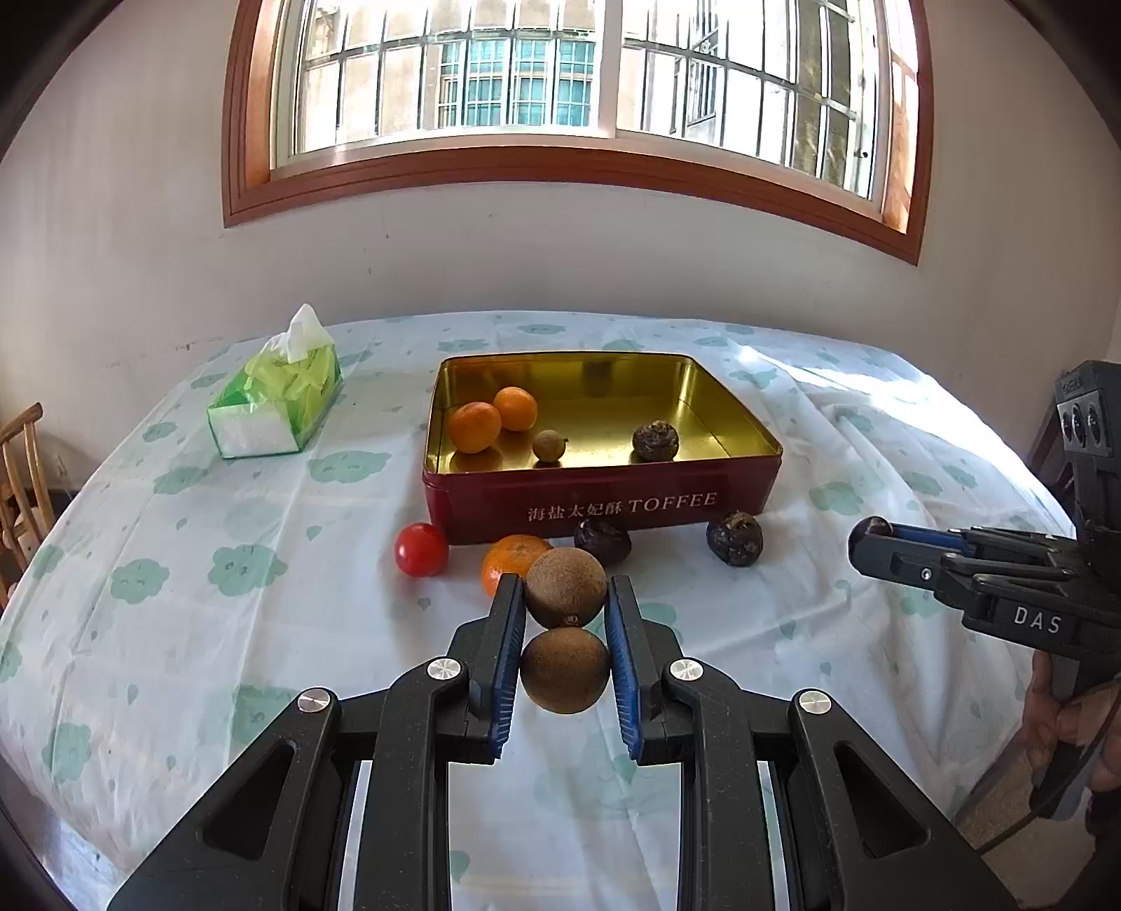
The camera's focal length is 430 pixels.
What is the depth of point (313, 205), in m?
0.58
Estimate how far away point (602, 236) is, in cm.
68.4
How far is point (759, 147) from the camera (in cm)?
73.7
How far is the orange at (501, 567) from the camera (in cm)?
22.1
